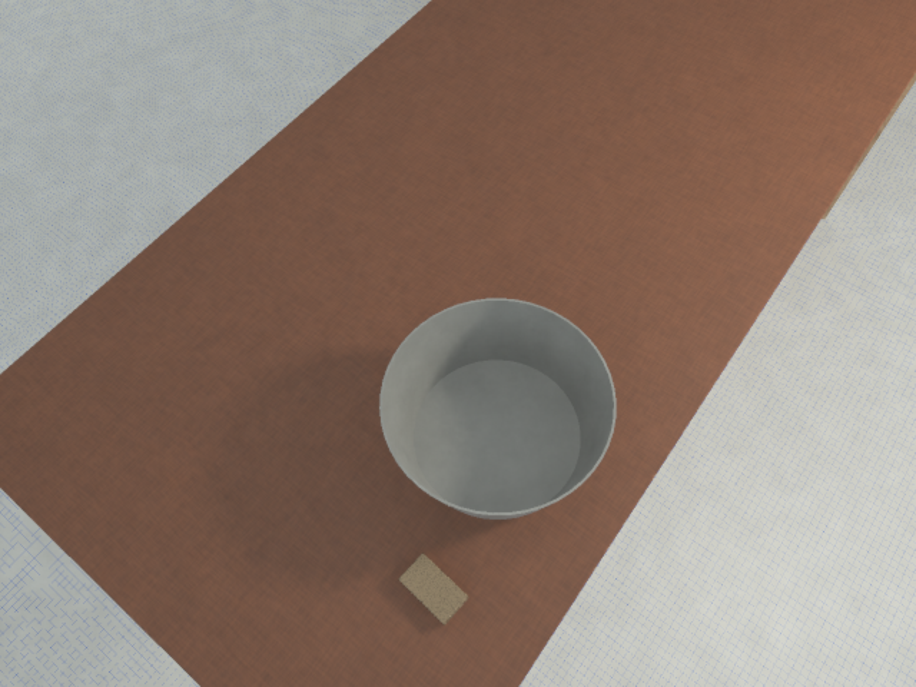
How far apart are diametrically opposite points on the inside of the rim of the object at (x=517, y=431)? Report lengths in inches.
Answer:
9.1
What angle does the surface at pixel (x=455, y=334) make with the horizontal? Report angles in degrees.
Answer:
78
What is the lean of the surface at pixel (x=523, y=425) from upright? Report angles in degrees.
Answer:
90
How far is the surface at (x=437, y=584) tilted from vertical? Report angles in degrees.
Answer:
90
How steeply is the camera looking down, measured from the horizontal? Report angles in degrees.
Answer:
61
